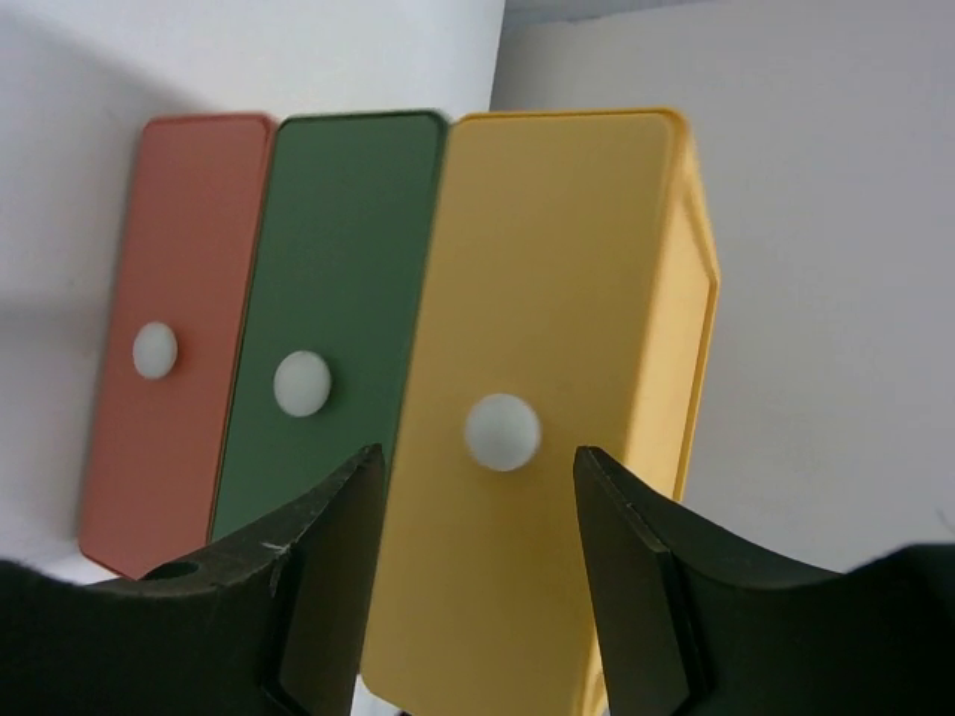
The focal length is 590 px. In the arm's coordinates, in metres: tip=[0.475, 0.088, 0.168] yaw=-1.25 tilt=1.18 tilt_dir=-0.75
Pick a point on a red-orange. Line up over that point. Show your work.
Red-orange: at (176, 387)
Going straight down, the gripper lands at: (43, 351)
Error right in the image ≈ 0.019 m
Error up in the image ≈ -0.014 m
Image right, in the arm's axes = (cos(yaw), sin(yaw)) = (cos(-1.25), sin(-1.25)) = (0.315, -0.949)
Image up, in the arm's axes = (-sin(yaw), cos(yaw)) = (0.949, 0.315)
Move = error right × image right + error up × image up = 0.019 × (0.315, -0.949) + (-0.014) × (0.949, 0.315) = (-0.007, -0.022) m
Goal = tip + move = (0.475, 0.088) + (-0.007, -0.022) = (0.468, 0.066) m
Distance to move = √((-0.007)² + (-0.022)²) = 0.023 m
Already lined up (within 0.02 m)? 0.023 ≥ 0.02, so no
